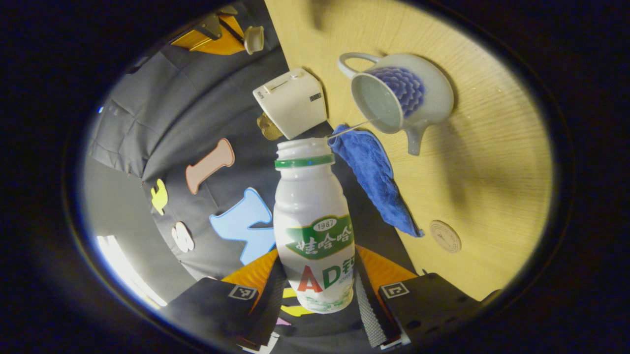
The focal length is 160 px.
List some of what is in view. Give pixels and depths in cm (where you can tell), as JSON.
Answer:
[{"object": "blue cloth", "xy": [373, 181], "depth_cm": 40.9}, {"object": "open teapot", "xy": [400, 98]}, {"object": "tilted water bottle", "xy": [312, 226]}, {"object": "counter", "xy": [482, 162]}]

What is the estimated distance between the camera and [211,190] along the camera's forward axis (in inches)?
23.76

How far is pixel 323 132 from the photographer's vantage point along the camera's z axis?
0.575 meters

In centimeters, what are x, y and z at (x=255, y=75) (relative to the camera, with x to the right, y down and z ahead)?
(-31.9, -61.2, 59.3)

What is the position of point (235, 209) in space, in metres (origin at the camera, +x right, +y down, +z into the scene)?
(-0.340, 0.137, 0.584)

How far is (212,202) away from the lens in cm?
60.2

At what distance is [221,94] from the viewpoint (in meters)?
0.597

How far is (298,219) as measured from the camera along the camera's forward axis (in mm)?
85

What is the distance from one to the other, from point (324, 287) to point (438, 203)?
26.2 centimetres

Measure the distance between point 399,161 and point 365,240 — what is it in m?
0.404

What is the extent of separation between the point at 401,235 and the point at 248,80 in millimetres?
1075

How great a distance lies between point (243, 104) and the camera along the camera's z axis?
1.956ft

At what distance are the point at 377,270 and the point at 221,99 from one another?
92.6 centimetres

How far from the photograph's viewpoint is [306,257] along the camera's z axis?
86 millimetres

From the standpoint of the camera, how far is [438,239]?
26.2 cm

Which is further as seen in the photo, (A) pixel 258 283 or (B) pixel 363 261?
(B) pixel 363 261

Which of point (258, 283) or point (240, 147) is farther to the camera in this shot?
point (240, 147)

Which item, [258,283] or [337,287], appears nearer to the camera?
[258,283]
